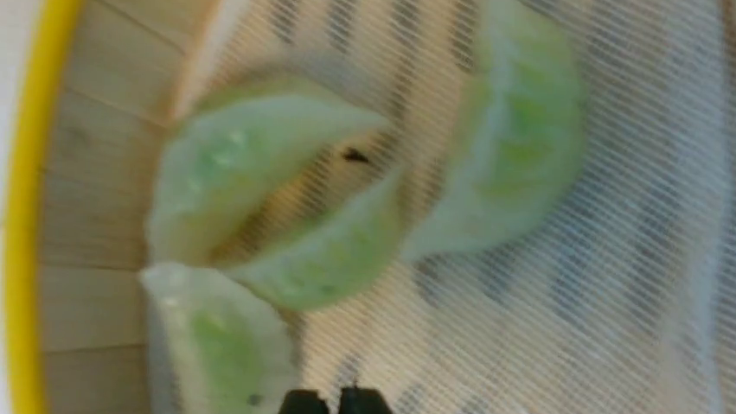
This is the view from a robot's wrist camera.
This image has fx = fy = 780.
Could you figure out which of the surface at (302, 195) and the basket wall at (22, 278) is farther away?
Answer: The surface at (302, 195)
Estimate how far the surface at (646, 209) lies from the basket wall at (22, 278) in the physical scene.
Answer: 11.7 centimetres
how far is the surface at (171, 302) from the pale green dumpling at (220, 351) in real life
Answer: 1.5 centimetres
